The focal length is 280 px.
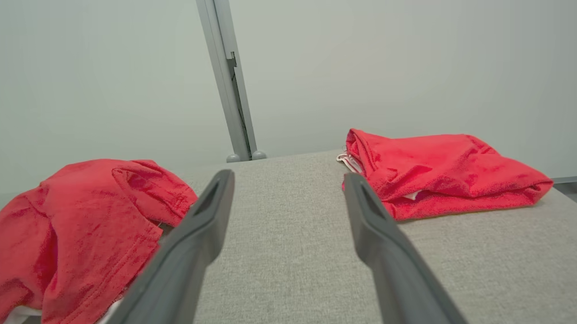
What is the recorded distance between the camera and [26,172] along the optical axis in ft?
2.600

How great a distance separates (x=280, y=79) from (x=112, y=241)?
0.523 metres

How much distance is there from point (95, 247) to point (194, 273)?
20.7 cm

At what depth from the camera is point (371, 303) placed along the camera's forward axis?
8.30 inches

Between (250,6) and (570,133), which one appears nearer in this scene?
(250,6)

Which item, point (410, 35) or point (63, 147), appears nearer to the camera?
point (410, 35)

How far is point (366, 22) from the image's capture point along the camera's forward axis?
1.977 feet

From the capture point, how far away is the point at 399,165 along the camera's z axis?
31.6 cm

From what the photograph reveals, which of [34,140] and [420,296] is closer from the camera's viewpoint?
[420,296]

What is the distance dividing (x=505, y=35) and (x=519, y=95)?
0.522 feet

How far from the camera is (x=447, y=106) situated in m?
0.687

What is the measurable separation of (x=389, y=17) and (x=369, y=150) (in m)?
0.410

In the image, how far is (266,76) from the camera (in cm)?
66.3

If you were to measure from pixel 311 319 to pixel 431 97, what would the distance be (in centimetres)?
64.1

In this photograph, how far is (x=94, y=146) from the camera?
0.753 m

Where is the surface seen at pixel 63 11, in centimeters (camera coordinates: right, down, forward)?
(-49.2, -32.9, 59.7)

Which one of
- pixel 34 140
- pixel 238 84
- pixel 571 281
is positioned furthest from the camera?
pixel 34 140

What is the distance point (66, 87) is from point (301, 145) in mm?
598

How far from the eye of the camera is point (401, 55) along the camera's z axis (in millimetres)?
633

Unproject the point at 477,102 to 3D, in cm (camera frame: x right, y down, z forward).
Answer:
(46.7, -14.9, 67.9)

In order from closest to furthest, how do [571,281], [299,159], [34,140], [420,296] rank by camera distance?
[420,296]
[571,281]
[299,159]
[34,140]

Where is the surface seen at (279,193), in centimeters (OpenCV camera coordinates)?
(-1.2, 3.9, 35.2)

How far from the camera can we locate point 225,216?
8.9 centimetres
